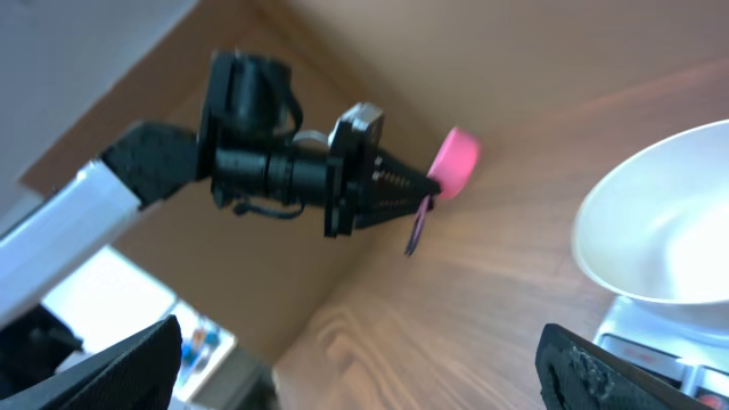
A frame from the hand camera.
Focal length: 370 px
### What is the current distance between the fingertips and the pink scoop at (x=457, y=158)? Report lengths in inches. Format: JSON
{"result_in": 11.0}

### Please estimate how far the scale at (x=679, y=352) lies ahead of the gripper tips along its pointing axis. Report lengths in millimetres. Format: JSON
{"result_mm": 135}

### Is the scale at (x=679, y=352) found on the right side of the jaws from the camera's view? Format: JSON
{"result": true}

